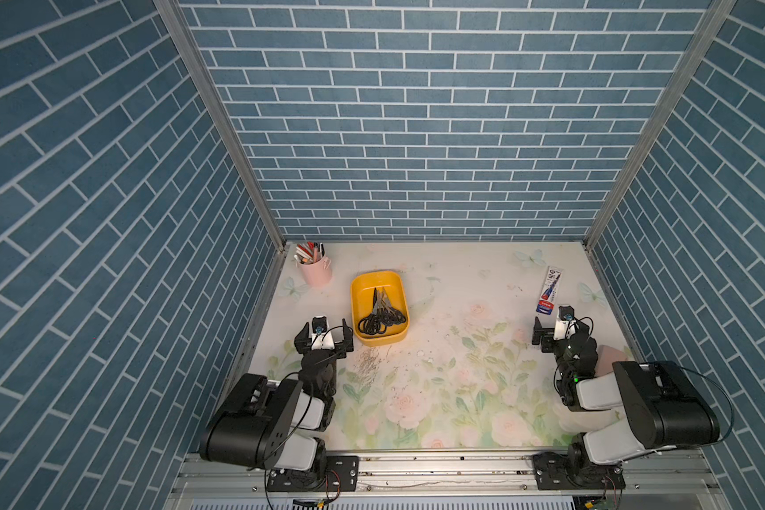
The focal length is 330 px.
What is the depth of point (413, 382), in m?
0.897
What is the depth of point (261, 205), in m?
1.107
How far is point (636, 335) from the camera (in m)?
1.021
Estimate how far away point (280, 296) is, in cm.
108.1
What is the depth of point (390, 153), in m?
0.989
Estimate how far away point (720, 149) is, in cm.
73.5
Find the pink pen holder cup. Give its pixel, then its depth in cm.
(317, 273), 106.3 cm
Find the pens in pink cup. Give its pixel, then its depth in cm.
(309, 252), 106.3 cm
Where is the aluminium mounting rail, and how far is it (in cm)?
(665, 471), 77.6 cm
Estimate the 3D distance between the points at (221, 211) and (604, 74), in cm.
108.2
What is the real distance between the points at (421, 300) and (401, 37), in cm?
70.6
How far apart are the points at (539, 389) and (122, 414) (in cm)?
92.6
